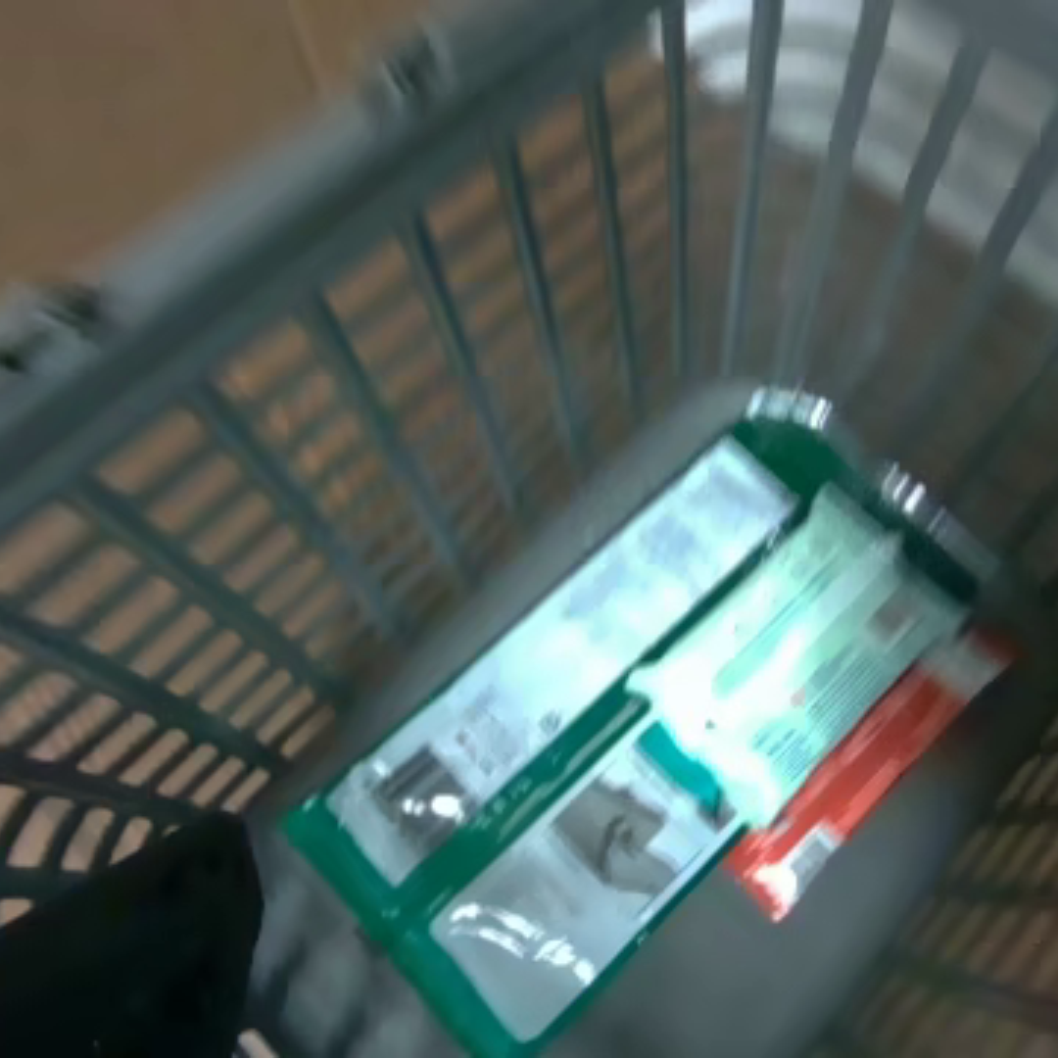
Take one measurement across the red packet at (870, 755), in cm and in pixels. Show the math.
Physical size ≈ 15.1 cm
Edge pixels: (750, 891), (980, 632)
Apparent size = √((980 − 750)² + (891 − 632)²) = 346 px
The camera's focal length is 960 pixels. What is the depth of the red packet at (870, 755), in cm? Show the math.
Depth = focal length × physical size ÷ apparent size = 960 × 15.1 ÷ 346 = 41.9 cm
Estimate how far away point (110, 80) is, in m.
0.557
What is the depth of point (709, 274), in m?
0.408
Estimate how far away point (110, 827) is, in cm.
32.9
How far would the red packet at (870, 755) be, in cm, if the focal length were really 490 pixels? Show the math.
Depth = focal length × physical size ÷ apparent size = 490 × 15.1 ÷ 346 = 21.4 cm
